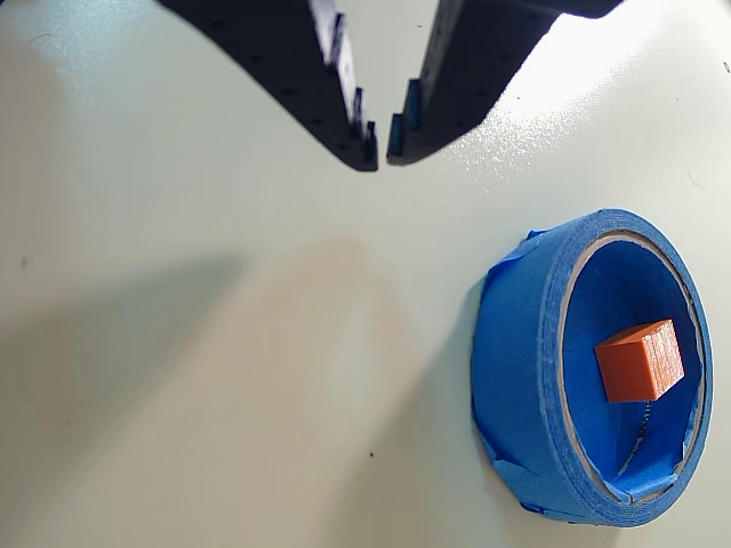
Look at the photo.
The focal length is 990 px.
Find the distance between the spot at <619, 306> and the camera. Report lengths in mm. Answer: Roughly 190 millimeters from the viewpoint.
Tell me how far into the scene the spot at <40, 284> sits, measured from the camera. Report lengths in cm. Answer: 12.2 centimeters from the camera.
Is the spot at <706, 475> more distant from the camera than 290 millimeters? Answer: No.
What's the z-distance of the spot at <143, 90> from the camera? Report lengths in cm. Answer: 13.3 centimeters, roughly.
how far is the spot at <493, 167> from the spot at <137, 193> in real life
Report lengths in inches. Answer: I get 2.7 inches.
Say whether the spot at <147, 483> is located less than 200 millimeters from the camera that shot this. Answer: Yes.
